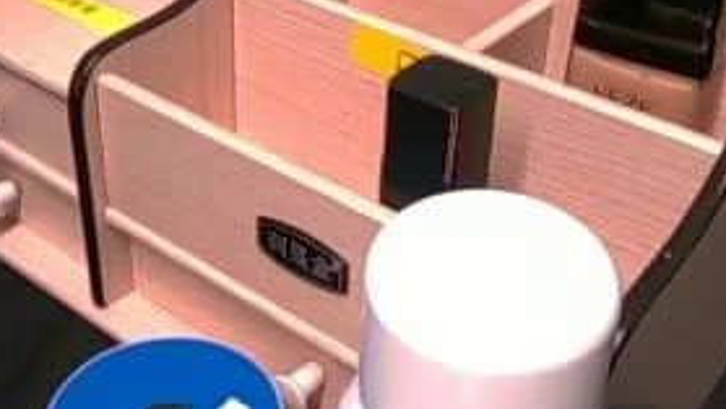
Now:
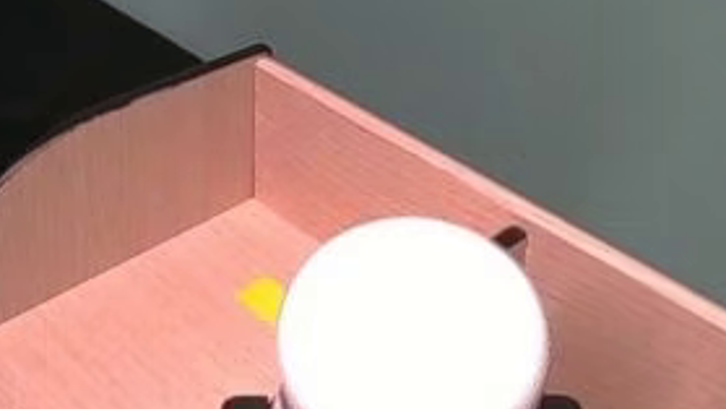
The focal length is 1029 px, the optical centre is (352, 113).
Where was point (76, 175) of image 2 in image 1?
out of view
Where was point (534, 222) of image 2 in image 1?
out of view
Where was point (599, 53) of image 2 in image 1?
out of view
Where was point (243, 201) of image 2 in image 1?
out of view
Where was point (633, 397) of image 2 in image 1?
out of view
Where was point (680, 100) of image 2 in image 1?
out of view
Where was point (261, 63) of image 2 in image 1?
out of view
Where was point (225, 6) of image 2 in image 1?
out of view
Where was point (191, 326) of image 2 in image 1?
out of view
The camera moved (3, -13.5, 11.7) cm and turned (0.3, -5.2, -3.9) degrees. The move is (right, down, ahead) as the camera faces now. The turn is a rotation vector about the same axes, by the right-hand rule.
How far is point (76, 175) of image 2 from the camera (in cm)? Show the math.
Same point in image 1: out of view, so can't triangulate
Depth by eye ≈ 29.2 cm
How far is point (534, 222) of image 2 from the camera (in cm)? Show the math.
Same point in image 1: out of view, so can't triangulate
Depth by eye ≈ 26.1 cm
